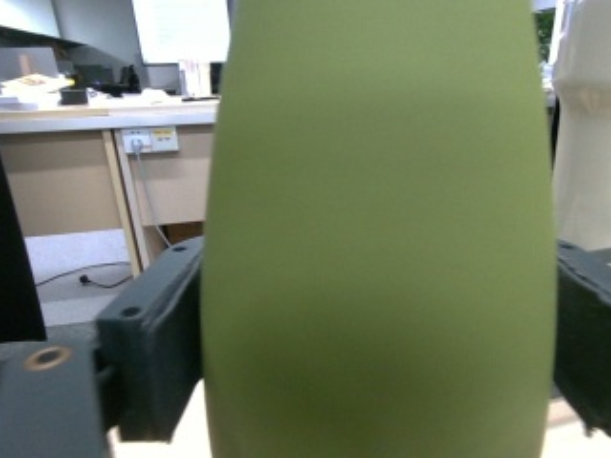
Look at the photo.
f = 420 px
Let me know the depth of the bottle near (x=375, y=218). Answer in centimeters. The camera is 5.9 cm from the bottle near (x=375, y=218).
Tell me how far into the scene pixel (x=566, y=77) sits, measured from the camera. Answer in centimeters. I'd say 23.9 cm.
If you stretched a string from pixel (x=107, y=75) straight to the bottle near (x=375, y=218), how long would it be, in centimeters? approx 495.7 cm
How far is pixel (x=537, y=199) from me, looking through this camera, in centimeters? Roughly 5.9 cm.
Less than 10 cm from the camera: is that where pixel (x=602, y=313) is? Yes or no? Yes.
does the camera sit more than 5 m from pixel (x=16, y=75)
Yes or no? No.
